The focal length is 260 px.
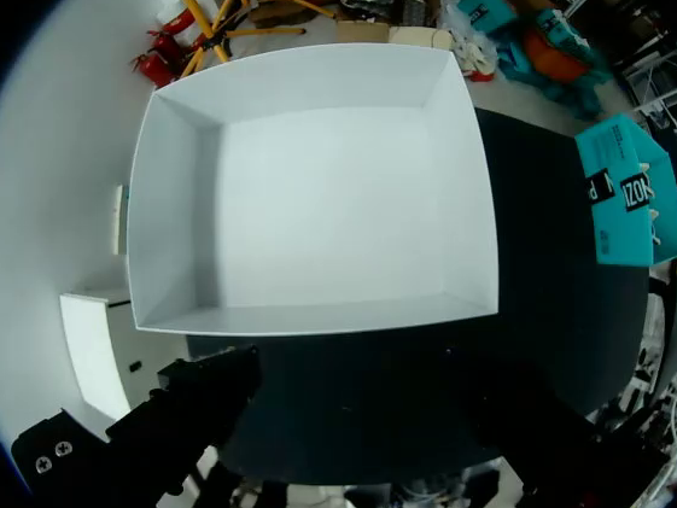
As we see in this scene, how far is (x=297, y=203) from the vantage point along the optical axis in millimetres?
344

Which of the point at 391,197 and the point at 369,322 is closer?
the point at 369,322

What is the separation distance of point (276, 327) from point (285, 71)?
0.948ft

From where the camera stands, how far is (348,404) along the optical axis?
1.112ft

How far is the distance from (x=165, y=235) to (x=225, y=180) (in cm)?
12.3

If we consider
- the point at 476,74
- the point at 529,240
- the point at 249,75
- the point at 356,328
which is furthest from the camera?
the point at 476,74

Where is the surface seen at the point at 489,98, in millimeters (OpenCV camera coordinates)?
(825, -881, 1043)

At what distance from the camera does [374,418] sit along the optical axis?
337 mm

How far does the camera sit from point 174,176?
0.979 ft

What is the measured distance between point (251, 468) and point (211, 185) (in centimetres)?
52.2

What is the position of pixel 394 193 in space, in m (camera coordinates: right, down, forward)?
(0.076, -0.084, 0.340)

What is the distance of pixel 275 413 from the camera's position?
0.343 m

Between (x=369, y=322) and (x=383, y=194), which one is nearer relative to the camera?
(x=369, y=322)

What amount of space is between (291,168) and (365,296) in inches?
8.12

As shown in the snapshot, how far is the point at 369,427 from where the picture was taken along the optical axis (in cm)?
33.7

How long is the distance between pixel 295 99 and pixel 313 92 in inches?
1.20

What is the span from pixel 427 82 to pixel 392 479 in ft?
2.165

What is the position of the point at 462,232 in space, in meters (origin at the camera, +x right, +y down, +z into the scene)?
(0.140, -0.025, 0.265)

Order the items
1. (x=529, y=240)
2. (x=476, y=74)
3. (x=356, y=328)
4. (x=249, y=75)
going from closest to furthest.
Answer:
(x=356, y=328) < (x=249, y=75) < (x=529, y=240) < (x=476, y=74)

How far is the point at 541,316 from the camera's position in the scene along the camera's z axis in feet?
1.084

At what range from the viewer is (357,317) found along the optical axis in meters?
0.248

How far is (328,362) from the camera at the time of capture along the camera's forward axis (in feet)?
1.119

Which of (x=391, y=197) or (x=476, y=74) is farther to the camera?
(x=476, y=74)
